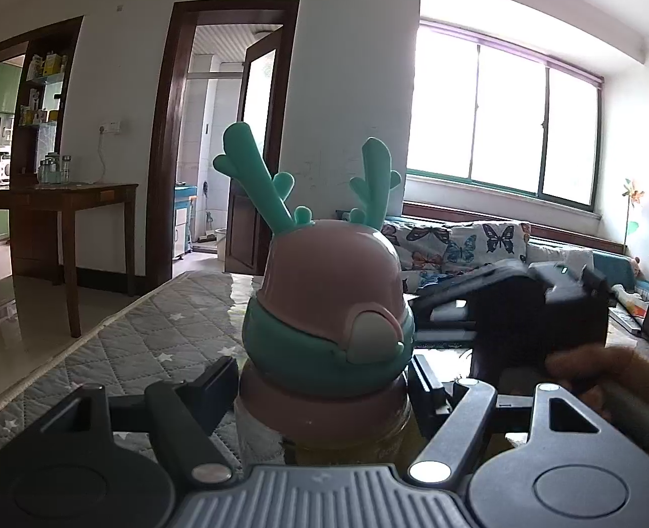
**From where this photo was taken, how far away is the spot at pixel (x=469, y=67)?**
2.80 m

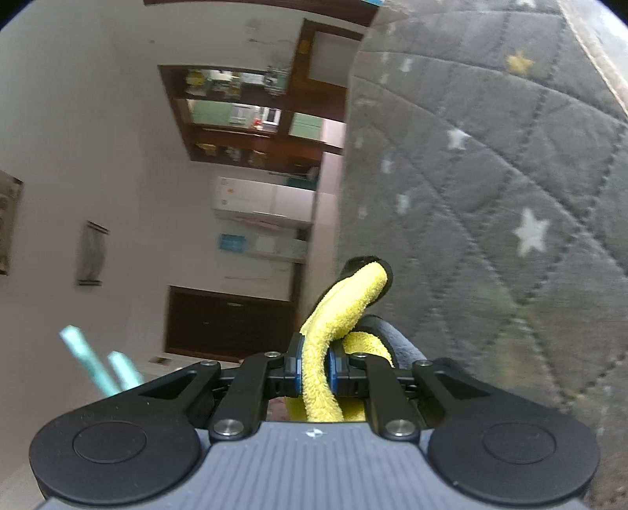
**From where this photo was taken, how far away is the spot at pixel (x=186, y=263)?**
4.41 m

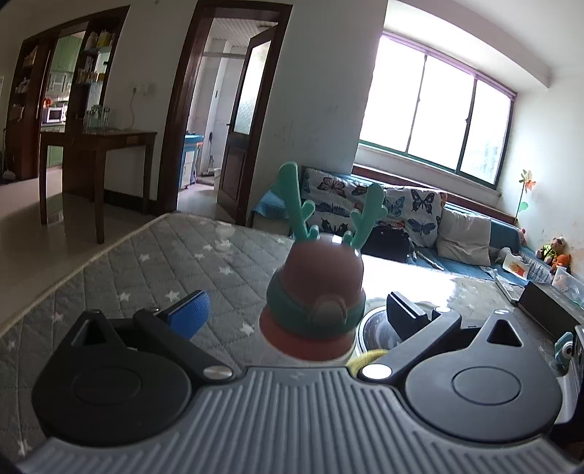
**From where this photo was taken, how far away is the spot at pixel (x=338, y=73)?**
2.03 m

